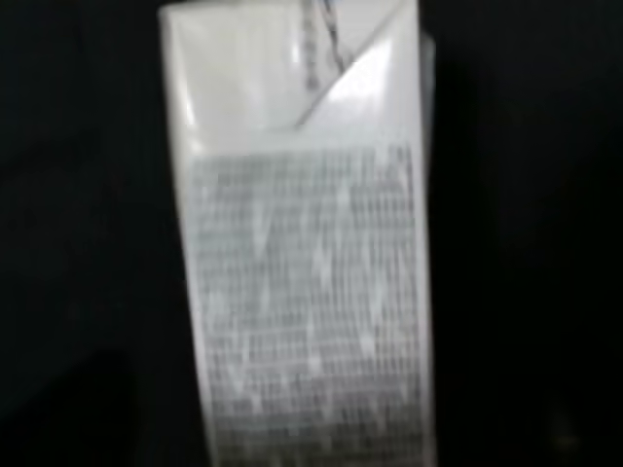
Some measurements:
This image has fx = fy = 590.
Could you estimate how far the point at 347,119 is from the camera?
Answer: Depth: 3.9 inches.
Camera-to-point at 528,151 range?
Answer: I'd say 6.4 inches.
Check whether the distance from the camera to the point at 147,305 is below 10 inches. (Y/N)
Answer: Y
